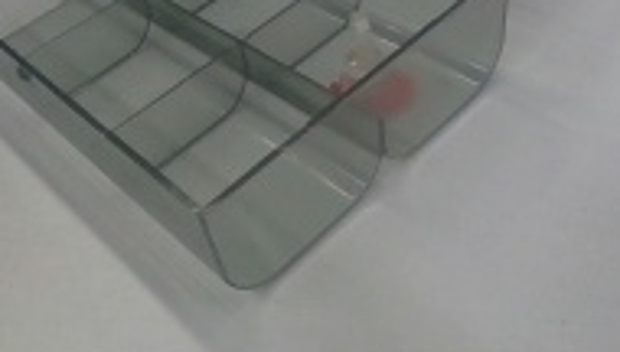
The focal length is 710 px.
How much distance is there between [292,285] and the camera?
201mm

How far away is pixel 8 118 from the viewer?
26.2 centimetres

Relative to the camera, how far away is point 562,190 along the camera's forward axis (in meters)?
0.210

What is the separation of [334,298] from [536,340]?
0.052 m

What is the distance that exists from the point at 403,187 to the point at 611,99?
0.244 feet

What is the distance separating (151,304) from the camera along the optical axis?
0.660ft

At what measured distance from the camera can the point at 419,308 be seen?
192 mm

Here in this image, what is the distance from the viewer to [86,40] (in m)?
0.257

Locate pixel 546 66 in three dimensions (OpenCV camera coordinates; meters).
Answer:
(0.080, -0.037, 0.244)

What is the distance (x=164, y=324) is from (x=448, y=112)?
108 mm

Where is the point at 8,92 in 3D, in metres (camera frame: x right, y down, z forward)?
(-0.120, -0.033, 0.272)

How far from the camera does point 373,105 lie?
19.2cm

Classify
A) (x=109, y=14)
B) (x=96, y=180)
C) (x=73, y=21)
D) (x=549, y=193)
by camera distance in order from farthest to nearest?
(x=73, y=21)
(x=109, y=14)
(x=96, y=180)
(x=549, y=193)

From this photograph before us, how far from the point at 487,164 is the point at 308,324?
75 millimetres

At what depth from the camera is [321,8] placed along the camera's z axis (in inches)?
9.96

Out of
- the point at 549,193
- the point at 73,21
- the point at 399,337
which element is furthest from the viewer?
the point at 73,21

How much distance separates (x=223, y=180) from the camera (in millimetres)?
228

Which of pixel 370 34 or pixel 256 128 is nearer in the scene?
pixel 256 128

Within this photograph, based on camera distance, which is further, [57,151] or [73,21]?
[73,21]

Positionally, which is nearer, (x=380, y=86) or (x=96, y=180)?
(x=380, y=86)

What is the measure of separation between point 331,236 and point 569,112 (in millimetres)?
87

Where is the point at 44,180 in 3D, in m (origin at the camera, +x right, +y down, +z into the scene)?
(-0.091, 0.002, 0.238)

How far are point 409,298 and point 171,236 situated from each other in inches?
2.89
